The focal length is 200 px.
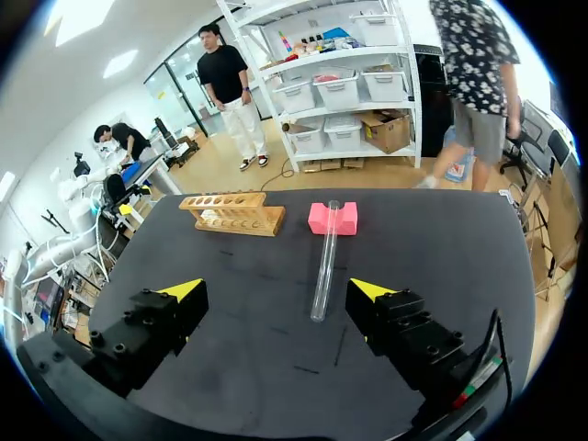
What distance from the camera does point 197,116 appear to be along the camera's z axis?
3.67 m

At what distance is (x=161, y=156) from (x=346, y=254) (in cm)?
185.0

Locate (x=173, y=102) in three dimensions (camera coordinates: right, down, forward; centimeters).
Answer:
(-265.6, -271.8, 359.4)

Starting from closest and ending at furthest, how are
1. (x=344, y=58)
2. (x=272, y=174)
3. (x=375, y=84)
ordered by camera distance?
(x=375, y=84)
(x=344, y=58)
(x=272, y=174)

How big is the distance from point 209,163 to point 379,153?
8.118 ft

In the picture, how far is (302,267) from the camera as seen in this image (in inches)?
12.22

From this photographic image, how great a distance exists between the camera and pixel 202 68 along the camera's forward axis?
130.7 cm

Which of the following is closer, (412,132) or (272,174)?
(412,132)

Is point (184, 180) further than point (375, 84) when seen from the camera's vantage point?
Yes

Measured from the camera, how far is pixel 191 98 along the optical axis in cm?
375.4

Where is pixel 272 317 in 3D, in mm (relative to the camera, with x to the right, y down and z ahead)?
(-16, 158, 267)

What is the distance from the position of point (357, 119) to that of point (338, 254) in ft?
4.76

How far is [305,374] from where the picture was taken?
19.1 centimetres

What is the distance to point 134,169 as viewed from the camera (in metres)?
1.60

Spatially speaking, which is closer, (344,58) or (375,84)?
(375,84)

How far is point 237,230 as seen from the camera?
410mm

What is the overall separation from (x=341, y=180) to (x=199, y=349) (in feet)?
5.01

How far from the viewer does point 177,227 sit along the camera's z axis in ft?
1.73

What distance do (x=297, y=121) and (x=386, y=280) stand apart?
175.0cm

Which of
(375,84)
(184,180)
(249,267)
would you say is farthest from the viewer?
(184,180)

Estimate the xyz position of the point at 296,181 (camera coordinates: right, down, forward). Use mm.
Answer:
(125, -298, 1755)

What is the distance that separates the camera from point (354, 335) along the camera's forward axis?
208 millimetres

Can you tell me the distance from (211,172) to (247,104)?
1.30 meters
